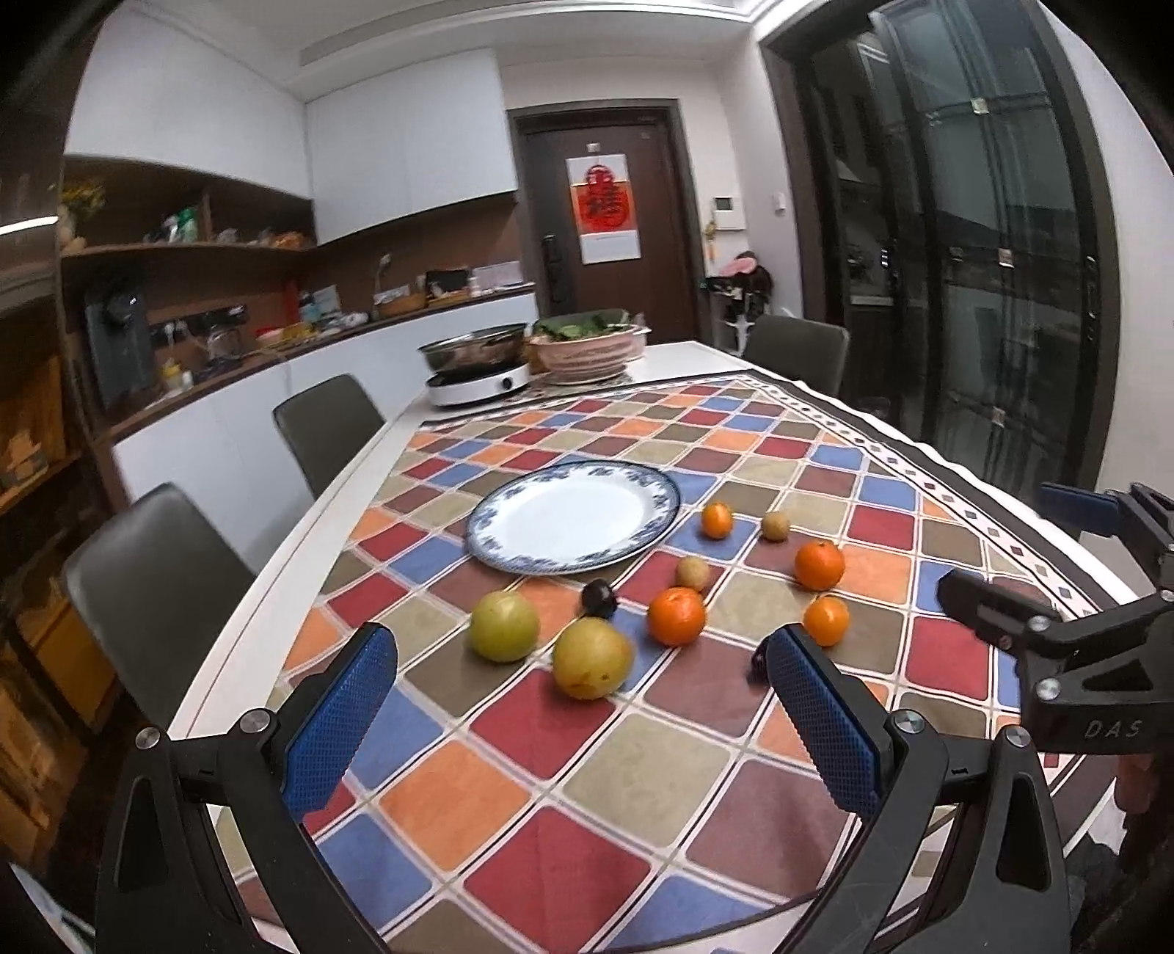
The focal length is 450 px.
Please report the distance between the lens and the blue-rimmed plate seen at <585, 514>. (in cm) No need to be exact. Relative to the camera, the blue-rimmed plate seen at <585, 514> sits at a depth of 46 cm.
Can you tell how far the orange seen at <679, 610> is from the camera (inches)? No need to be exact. The orange seen at <679, 610> lies at roughly 11 in from the camera.
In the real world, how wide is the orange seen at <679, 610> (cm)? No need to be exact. A grasp on the orange seen at <679, 610> requires a jaw opening of about 4 cm.
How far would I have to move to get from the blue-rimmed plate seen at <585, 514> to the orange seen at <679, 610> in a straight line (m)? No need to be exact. As the crow flies, the blue-rimmed plate seen at <585, 514> to the orange seen at <679, 610> is 0.20 m.
